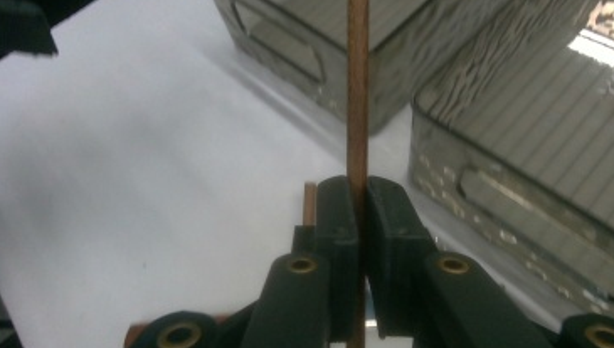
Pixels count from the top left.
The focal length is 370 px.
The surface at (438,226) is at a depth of 0.208 m.
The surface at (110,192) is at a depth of 0.262 m.
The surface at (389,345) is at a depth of 0.186 m.
